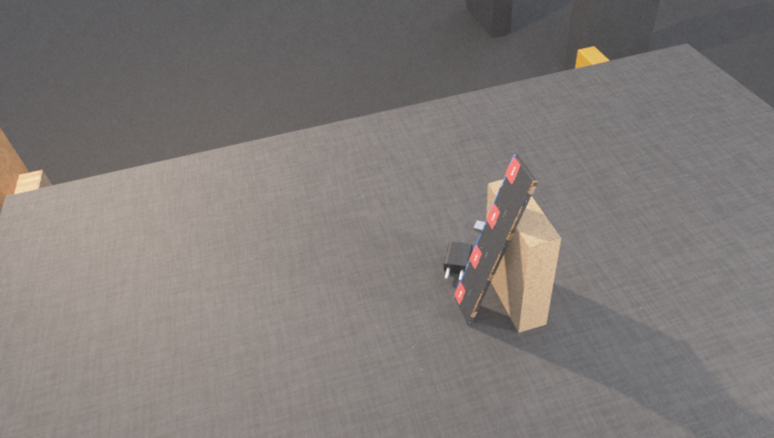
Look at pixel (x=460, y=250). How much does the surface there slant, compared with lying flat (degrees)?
0
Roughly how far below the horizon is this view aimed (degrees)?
44
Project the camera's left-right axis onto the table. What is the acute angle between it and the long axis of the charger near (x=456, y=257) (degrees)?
76
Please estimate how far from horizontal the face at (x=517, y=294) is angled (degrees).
90
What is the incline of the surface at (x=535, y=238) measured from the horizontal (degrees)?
0
